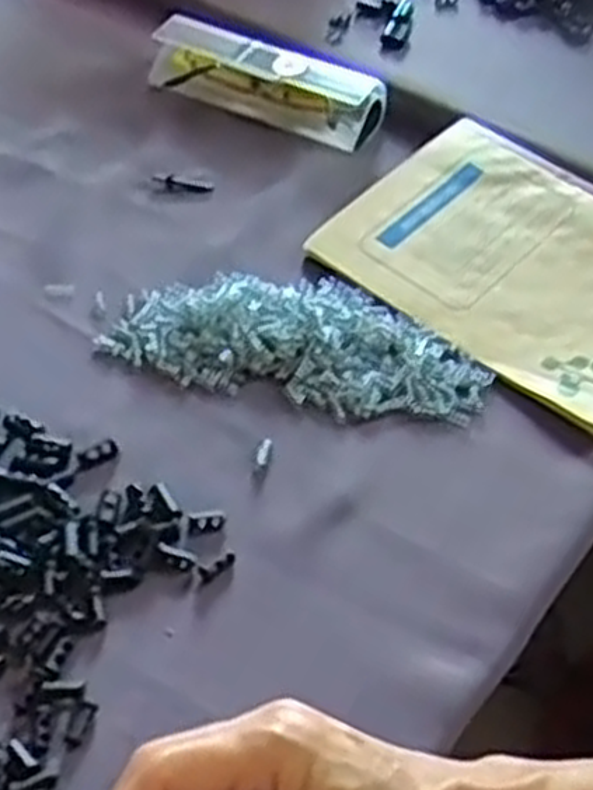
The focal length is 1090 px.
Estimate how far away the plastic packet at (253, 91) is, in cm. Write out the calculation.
Opposite edges: (151, 34), (385, 112)
Physical size: about 15.6 cm
Size in the image = sqrt((385 - 151)^2 + (112 - 34)^2) = 247 px
Distance from the camera = focal length * physical size / size in the image = 1090 * 15.6 / 247 = 68.8 cm
